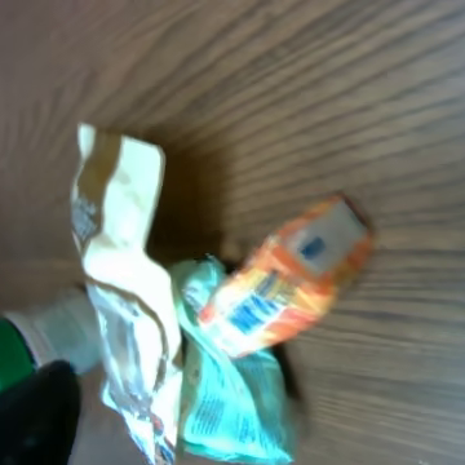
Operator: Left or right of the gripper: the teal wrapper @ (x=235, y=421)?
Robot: Left.
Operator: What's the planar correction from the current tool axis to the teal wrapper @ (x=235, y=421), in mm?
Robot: Left 31 mm; down 110 mm.
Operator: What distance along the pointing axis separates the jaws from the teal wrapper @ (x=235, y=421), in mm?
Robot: 85 mm.
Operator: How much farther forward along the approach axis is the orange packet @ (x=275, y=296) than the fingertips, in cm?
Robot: 6.0 cm.
